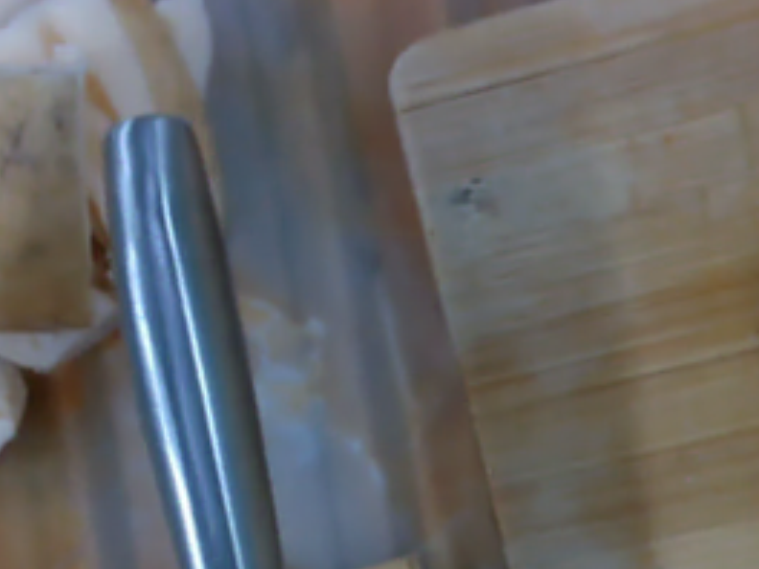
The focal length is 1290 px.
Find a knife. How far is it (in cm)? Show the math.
Location: (205, 487)
Opposite edges: (160, 471), (262, 451)
Span in pixels = √((262 - 160)² + (471 - 451)²) = 104 px
Actual span ≈ 2.0 cm
Depth = focal length · actual span / span in pixels = 1290 · 2.0 / 104 = 24.8 cm
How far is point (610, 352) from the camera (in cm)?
32.5
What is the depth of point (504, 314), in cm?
32.8
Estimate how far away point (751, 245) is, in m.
0.322
